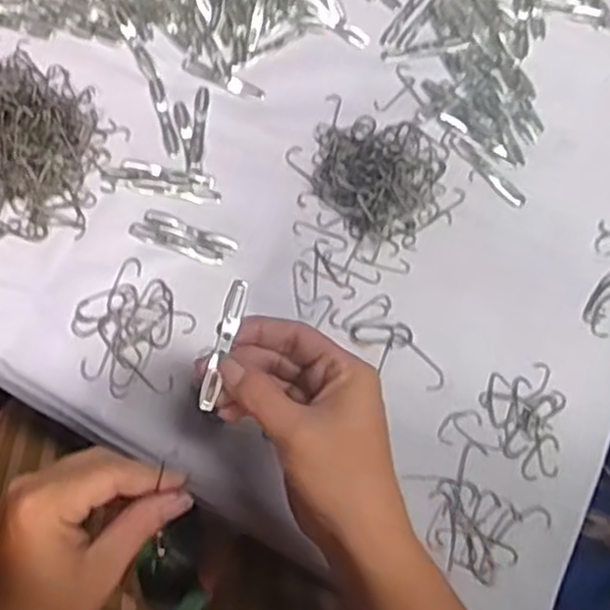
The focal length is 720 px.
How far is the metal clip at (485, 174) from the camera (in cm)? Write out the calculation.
Edge pixels: (452, 136), (522, 206)
Physical size: about 7.5 cm
Apparent size = sqrt((522 - 452)^2 + (206 - 136)^2) = 99 px
Distance from the camera = focal length * physical size / apparent size = 720 * 7.5 / 99 = 54.5 cm
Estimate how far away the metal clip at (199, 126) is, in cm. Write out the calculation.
Edge pixels: (205, 87), (194, 165)
Physical size: about 6.1 cm
Apparent size = sqrt((205 - 194)^2 + (165 - 87)^2) = 79 px
Distance from the camera = focal length * physical size / apparent size = 720 * 6.1 / 79 = 55.6 cm
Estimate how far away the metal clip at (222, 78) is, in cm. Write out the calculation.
Edge pixels: (183, 62), (262, 97)
Physical size: about 6.9 cm
Apparent size = sqrt((262 - 183)^2 + (97 - 62)^2) = 86 px
Distance from the camera = focal length * physical size / apparent size = 720 * 6.9 / 86 = 57.8 cm
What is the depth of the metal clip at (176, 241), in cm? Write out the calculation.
Edge pixels: (132, 223), (229, 254)
Physical size: about 7.3 cm
Apparent size = sqrt((229 - 132)^2 + (254 - 223)^2) = 102 px
Distance from the camera = focal length * physical size / apparent size = 720 * 7.3 / 102 = 51.5 cm
